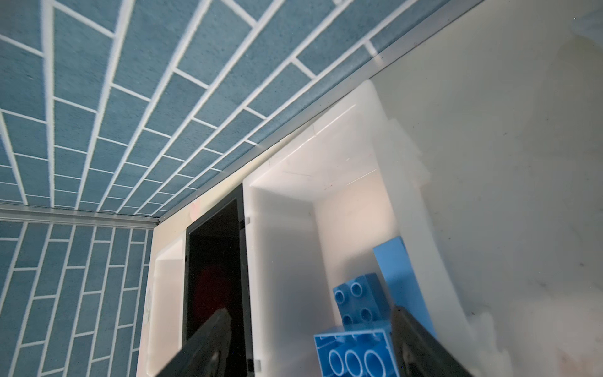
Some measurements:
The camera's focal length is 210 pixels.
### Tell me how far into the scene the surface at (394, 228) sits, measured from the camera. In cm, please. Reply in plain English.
About 16.6 cm from the camera.

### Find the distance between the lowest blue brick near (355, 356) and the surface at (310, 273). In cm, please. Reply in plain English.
~6.6 cm

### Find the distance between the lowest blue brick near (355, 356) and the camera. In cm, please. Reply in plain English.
Around 12.7 cm.

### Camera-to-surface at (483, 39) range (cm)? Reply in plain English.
That's 15.2 cm.

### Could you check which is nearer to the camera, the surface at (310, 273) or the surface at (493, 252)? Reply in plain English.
Pretty sure it's the surface at (493, 252).

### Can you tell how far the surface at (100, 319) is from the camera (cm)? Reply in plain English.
That's 56.0 cm.

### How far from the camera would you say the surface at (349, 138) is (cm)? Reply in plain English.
I'd estimate 14.1 cm.

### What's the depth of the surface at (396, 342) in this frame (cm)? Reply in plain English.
The depth is 8.8 cm.

